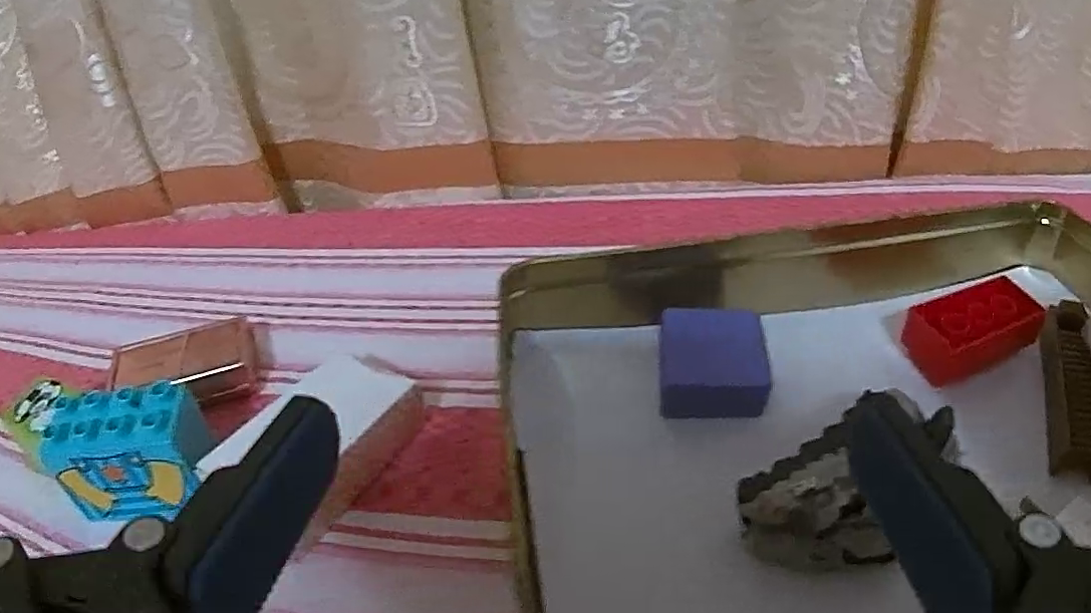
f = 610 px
Question: Turning the picture 90 degrees anticlockwise into portrait, which half would hold the blue toy block at (111, 448), the bottom or top?
Answer: bottom

Question: Suppose the blue toy block at (111, 448) stays put and the purple block at (714, 363) is blown toward it. Would the purple block at (714, 363) drift to the right in the photo?
Answer: no

Question: If the image were rotated 90 degrees clockwise, would the purple block at (714, 363) be above or below the brown comb?
Answer: above

